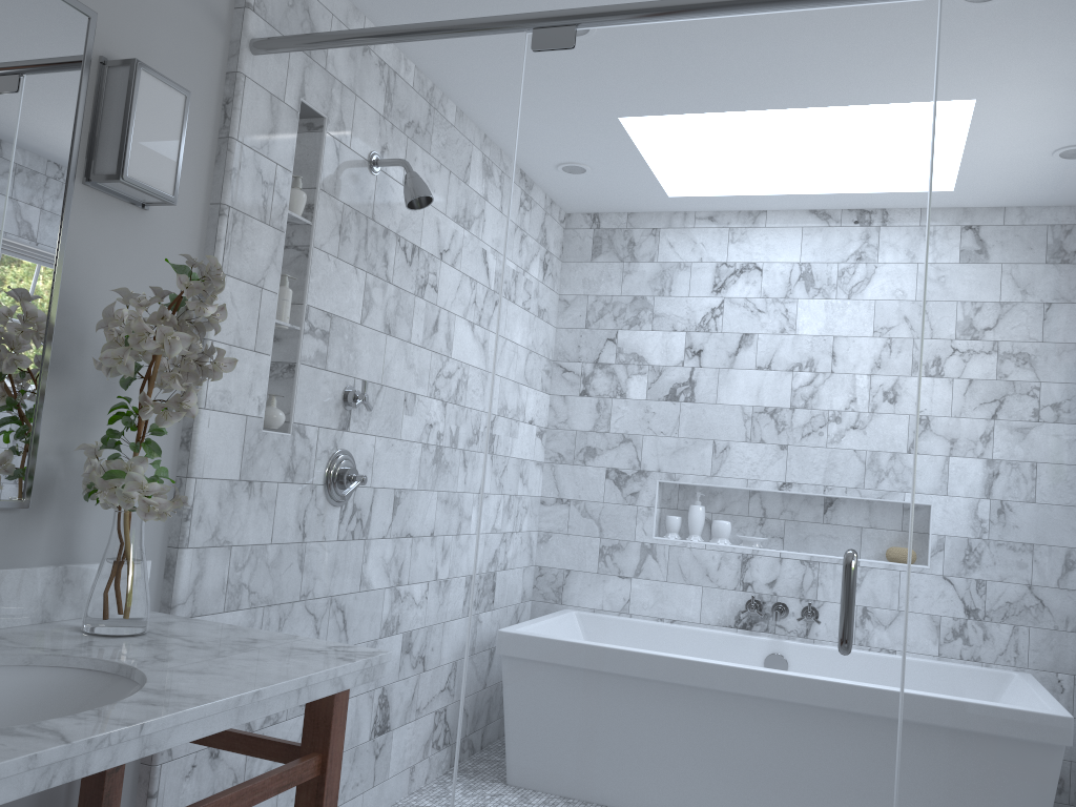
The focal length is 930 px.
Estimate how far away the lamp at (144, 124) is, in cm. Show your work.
Endpoints: (147, 65), (128, 202)
Physical size ≈ 28.8 cm
Size in pixels = √((147 − 128)² + (202 − 65)²) = 138 px
Distance = focal length × physical size ÷ size in pixels = 930 × 28.8 ÷ 138 = 194.1 cm
